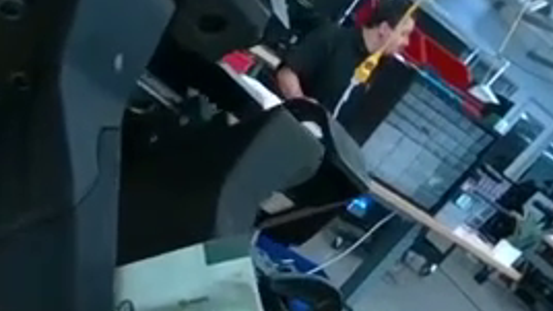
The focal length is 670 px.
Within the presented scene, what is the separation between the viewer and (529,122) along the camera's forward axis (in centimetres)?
553.7

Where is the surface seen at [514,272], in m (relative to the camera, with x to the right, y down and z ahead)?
(0.952, 0.495, 2.977)

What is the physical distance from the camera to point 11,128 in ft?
0.39

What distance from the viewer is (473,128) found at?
8.583 ft

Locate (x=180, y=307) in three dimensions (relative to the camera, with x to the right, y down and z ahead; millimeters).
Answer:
(-17, 28, 119)

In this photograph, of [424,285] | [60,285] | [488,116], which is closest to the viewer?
[60,285]

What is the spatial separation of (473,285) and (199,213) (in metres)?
6.15

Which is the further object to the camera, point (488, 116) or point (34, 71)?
point (488, 116)

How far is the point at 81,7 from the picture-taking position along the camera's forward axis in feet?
0.35

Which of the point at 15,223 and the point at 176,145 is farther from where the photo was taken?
the point at 176,145

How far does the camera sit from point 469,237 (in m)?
2.85

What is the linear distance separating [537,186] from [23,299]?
5.81m

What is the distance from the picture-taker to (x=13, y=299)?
10.6 centimetres

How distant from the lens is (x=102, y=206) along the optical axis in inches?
4.38

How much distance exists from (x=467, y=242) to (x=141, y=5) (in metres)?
2.82

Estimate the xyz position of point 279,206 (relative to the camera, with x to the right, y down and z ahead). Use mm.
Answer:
(0, 16, 208)

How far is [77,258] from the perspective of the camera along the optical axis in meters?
0.10

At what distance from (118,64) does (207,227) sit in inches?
1.71

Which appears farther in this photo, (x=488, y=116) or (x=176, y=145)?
(x=488, y=116)

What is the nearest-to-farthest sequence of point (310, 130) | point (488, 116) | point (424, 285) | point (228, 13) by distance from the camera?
point (228, 13), point (310, 130), point (488, 116), point (424, 285)

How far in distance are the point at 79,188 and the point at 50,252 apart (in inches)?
0.46

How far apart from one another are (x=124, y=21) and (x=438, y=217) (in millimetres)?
2732

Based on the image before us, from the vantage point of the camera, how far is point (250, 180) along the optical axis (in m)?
0.15
